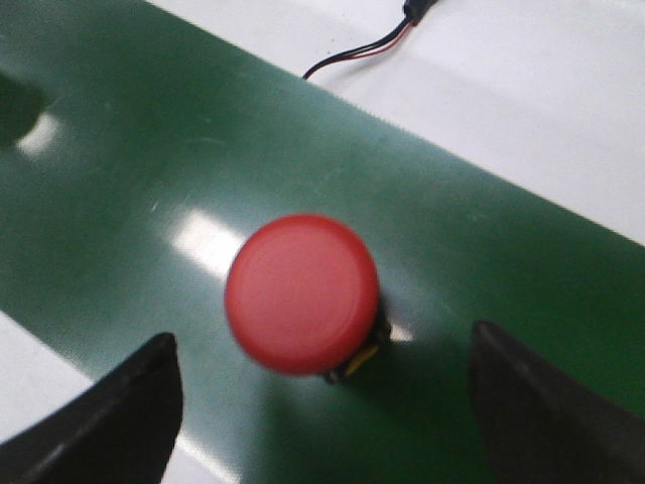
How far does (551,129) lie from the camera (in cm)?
27.1

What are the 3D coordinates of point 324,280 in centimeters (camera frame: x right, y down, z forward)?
(0.1, 1.2, 12.1)

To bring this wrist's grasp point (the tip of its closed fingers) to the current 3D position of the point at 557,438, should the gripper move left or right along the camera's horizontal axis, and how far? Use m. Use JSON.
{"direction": "right", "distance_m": 0.034}

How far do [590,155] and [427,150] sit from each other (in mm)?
119

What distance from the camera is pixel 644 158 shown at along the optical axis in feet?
0.856

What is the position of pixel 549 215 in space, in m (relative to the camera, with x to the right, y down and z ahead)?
(0.086, -0.006, 0.188)

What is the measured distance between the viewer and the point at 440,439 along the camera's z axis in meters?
0.174

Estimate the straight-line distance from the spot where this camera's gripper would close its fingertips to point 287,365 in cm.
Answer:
1.1

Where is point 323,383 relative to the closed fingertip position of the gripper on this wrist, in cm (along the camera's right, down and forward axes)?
(-0.2, 2.5, 6.7)

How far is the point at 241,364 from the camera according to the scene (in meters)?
0.189

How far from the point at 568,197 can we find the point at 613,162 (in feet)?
0.100

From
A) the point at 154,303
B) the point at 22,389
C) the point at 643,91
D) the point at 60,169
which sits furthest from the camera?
the point at 643,91

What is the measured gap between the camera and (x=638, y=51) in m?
0.277

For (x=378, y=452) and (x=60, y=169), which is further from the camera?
(x=60, y=169)

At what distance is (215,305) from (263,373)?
0.107 feet

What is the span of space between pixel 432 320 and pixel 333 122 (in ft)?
0.295

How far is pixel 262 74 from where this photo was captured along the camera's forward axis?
0.718 ft

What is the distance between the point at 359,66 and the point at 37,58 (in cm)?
16.8

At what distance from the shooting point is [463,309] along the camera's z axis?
7.23 inches

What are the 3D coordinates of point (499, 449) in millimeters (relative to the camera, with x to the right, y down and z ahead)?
(36, 44, 100)

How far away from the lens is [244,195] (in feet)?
0.675

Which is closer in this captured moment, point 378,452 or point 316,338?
point 316,338

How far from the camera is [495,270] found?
0.608 feet

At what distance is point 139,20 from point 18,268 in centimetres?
12.4

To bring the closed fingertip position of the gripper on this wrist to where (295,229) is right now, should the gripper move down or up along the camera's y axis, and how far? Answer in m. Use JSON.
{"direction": "up", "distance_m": 0.032}

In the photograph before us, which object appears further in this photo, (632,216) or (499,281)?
(632,216)

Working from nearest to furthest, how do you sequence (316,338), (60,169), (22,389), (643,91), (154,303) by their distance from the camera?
(316,338)
(154,303)
(60,169)
(22,389)
(643,91)
